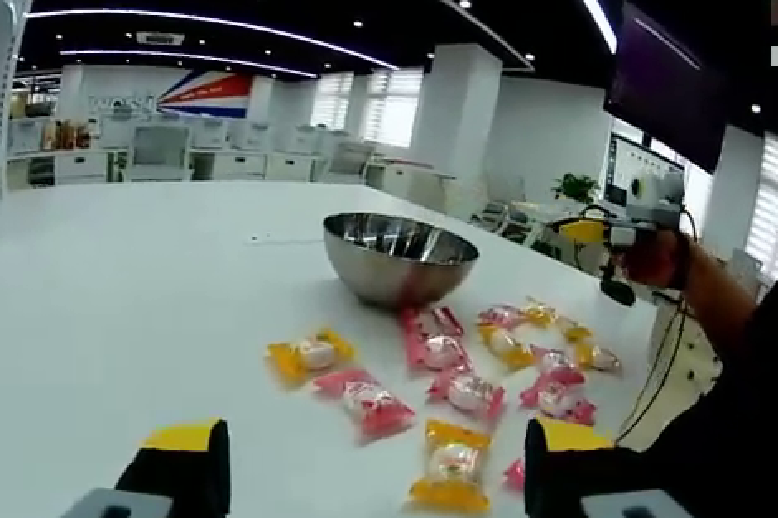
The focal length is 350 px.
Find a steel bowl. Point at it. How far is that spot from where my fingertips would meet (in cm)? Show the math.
Where the fingertips would meet: at (372, 392), depth ≈ 12.4 cm
Steel bowl: at (394, 260), depth ≈ 35.1 cm
Forward = object depth - fingertip depth = 35.1 - 12.4 = 22.7 cm
Right of the fingertips ≈ 1.9 cm
Down from the fingertips ≈ -4.7 cm
Total distance = sqrt(forward^2 + right^2 + down^2) = sqrt(22.7^2 + 1.9^2 + (-4.7)^2) = 23.3 cm
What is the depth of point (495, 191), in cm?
330.7
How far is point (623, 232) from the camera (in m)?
0.34
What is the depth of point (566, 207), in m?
2.63
